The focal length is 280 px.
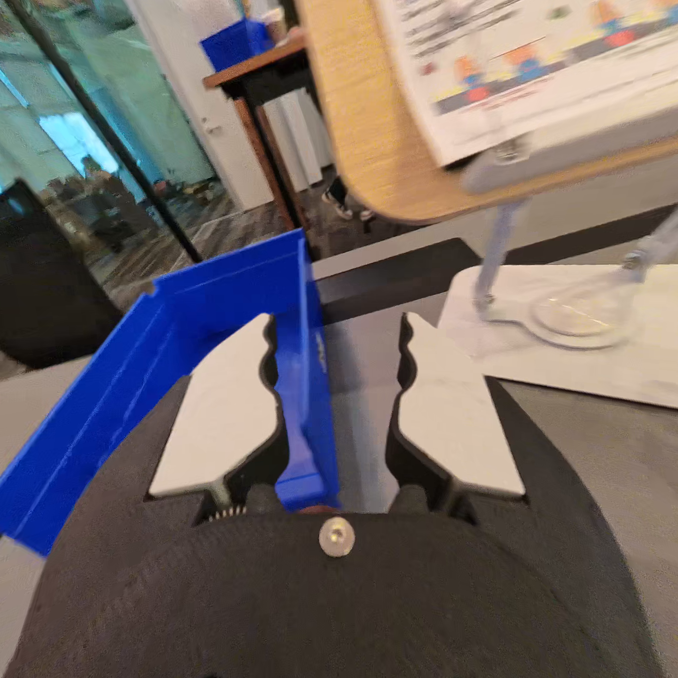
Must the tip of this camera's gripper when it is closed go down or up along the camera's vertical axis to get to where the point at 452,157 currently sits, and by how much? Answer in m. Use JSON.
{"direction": "up", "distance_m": 0.074}

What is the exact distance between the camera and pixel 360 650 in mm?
38

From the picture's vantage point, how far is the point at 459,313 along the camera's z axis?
308mm

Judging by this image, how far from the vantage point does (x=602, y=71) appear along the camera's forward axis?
128 mm

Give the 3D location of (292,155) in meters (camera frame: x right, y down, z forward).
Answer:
(-0.553, -2.188, 3.386)

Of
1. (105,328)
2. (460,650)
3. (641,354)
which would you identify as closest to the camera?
(460,650)

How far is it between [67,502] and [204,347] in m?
0.229

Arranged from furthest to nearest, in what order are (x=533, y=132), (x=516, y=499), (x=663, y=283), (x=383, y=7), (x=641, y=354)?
(x=663, y=283) → (x=641, y=354) → (x=383, y=7) → (x=533, y=132) → (x=516, y=499)

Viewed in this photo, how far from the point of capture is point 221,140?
10.871 ft

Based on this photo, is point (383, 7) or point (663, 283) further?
point (663, 283)

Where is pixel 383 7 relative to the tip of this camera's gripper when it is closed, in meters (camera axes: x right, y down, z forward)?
(0.024, -0.172, 0.014)

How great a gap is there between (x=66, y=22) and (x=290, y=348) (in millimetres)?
6146

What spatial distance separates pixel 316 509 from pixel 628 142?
0.858 feet

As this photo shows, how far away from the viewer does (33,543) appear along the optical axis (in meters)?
0.183

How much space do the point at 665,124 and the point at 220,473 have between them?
0.215m

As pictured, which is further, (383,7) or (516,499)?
(383,7)

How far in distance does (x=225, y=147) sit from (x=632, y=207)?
13.269 feet

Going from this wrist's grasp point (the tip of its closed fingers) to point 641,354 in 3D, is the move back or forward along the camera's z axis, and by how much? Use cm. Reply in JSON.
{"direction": "forward", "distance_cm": 7.8}

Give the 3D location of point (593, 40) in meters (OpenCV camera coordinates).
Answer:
(0.120, -0.141, 0.134)

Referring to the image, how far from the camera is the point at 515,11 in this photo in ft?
0.472

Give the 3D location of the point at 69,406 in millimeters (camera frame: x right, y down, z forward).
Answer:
(-220, 55, 232)

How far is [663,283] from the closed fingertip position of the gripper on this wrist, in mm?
321

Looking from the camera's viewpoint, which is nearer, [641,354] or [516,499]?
[516,499]

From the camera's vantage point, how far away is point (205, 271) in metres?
0.366

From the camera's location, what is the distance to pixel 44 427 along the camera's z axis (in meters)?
0.212

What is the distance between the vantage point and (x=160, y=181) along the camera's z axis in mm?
4885

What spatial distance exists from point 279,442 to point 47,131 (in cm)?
642.7
